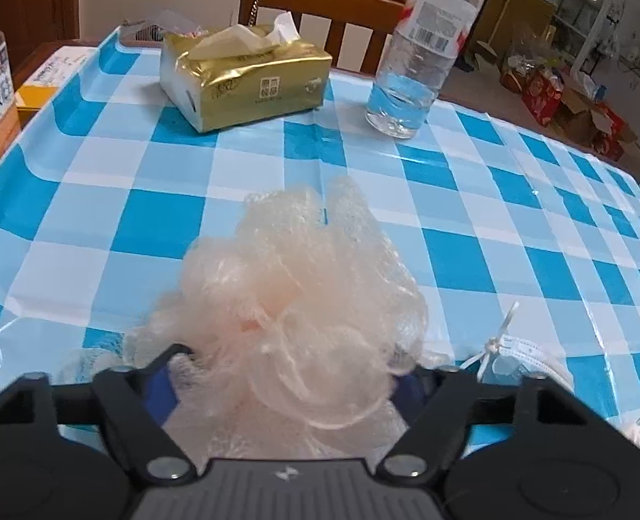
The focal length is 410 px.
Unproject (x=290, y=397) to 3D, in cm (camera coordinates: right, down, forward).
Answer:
(-0.8, 4.1, 11.5)

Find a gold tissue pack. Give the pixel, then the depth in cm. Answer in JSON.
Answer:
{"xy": [245, 76], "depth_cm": 29.5}

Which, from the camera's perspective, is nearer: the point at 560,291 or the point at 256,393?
the point at 256,393

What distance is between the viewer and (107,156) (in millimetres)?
268

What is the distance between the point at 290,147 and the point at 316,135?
34 millimetres

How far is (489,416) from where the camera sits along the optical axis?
0.083 metres

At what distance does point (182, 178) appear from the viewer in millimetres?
273

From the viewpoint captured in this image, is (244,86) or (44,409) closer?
(44,409)

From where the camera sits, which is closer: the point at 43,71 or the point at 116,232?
the point at 116,232

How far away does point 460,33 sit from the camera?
28.5cm

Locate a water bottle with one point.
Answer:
(427, 35)

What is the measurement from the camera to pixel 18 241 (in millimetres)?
201

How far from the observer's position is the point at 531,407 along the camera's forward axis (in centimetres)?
7.4

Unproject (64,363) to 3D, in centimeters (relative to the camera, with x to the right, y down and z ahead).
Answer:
(-13.0, 5.4, 17.2)

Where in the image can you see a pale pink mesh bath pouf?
(291, 290)

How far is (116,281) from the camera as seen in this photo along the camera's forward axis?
211 mm

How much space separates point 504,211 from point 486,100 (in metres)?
2.626

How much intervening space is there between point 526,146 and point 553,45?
3.691 m

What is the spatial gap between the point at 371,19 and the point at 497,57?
122.84 inches

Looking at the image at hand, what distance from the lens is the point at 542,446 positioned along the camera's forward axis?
0.197 feet
